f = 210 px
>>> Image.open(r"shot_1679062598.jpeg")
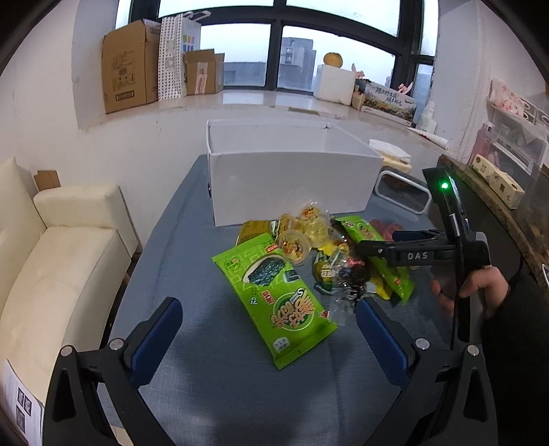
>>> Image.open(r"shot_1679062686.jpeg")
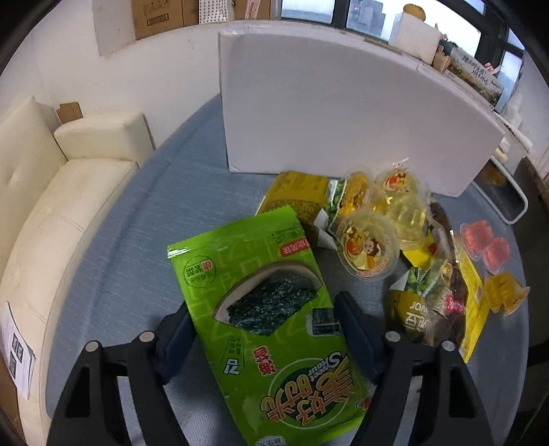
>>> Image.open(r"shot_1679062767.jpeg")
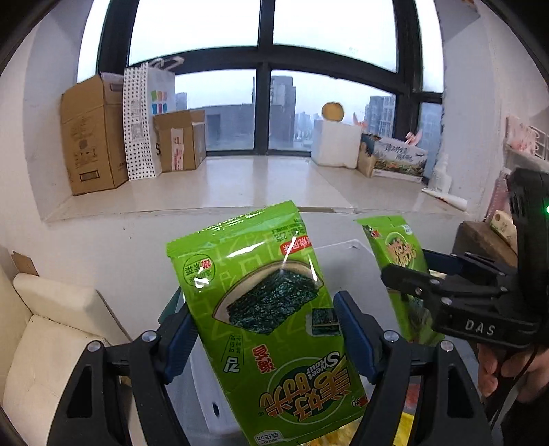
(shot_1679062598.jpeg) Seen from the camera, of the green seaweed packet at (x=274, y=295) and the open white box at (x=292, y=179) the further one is the open white box.
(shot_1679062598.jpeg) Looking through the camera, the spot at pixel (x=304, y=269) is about 27.6 cm away.
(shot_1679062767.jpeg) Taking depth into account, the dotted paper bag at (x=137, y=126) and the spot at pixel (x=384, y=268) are 72.3 cm apart.
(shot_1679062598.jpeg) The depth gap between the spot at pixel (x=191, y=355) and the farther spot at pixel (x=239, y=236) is 12.0 cm.
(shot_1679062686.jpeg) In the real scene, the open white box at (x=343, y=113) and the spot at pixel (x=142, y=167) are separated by 19.3 cm, point to point.
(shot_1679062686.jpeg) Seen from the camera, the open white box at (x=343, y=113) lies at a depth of 12.3 cm.
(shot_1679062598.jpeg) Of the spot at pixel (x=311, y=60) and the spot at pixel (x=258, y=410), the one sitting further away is the spot at pixel (x=311, y=60).
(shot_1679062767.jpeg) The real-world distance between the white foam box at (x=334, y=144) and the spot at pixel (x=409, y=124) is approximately 52.1 cm.
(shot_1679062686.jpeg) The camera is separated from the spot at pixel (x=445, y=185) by 17.6 cm.
